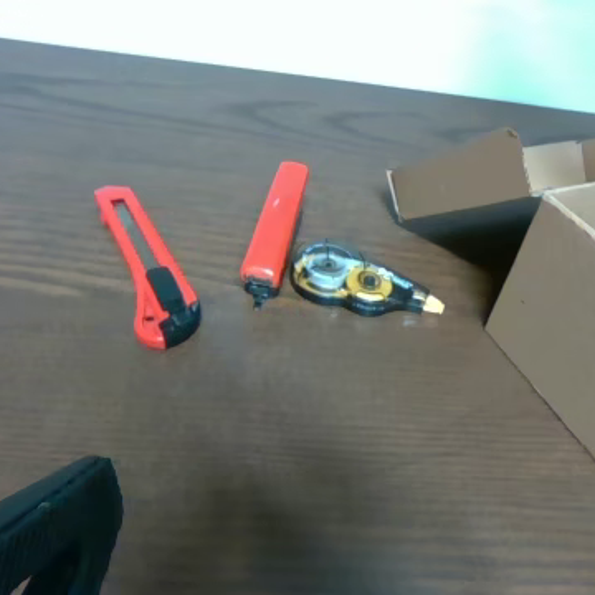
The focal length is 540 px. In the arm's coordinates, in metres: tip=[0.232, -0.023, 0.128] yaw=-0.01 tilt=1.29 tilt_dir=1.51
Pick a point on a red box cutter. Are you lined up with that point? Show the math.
Red box cutter: at (169, 306)
Spot straight below the gripper: below the image
Error right in the image ≈ -0.085 m
Error up in the image ≈ 0.162 m
Image right, in the arm's axes = (cos(yaw), sin(yaw)) = (cos(-0.01), sin(-0.01)) = (1.000, -0.010)
Image up, in the arm's axes = (-sin(yaw), cos(yaw)) = (0.010, 1.000)
Move = error right * image right + error up * image up = -0.085 * (1.000, -0.010) + 0.162 * (0.010, 1.000) = (-0.083, 0.163) m
Target = tip + move = (0.232, -0.023) + (-0.083, 0.163) = (0.149, 0.140) m
Length of the move = sqrt((-0.083)^2 + 0.163^2) = 0.183 m
Lined up (within 0.02 m)? 0.183 >= 0.02, so no
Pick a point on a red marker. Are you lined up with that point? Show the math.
Red marker: at (276, 228)
Spot straight below the gripper: below the image
Error right in the image ≈ -0.034 m
Error up in the image ≈ 0.214 m
Image right, in the arm's axes = (cos(yaw), sin(yaw)) = (cos(-0.01), sin(-0.01)) = (1.000, -0.010)
Image up, in the arm's axes = (-sin(yaw), cos(yaw)) = (0.010, 1.000)
Move = error right * image right + error up * image up = -0.034 * (1.000, -0.010) + 0.214 * (0.010, 1.000) = (-0.032, 0.214) m
Target = tip + move = (0.232, -0.023) + (-0.032, 0.214) = (0.200, 0.191) m
Length of the move = sqrt((-0.032)^2 + 0.214^2) = 0.216 m
Lined up (within 0.02 m)? 0.216 >= 0.02, so no
